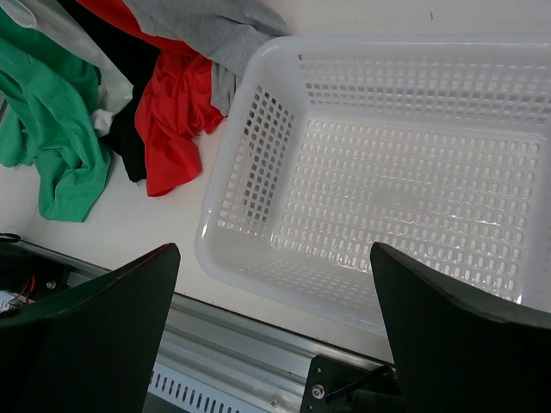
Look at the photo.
Question: how far forward must the claw go to be level with the grey garment located at (226,30)
Tell me briefly.
Answer: 37.0 cm more.

Question: Is the white basket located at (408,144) less than 58 cm from the gripper's fingertips? (Y/N)
Answer: Y

Question: For the grey garment located at (226,30), what's the left/right correction for the gripper? Reply in plain English.
Answer: 6.3 cm left to line up with the grey garment located at (226,30).

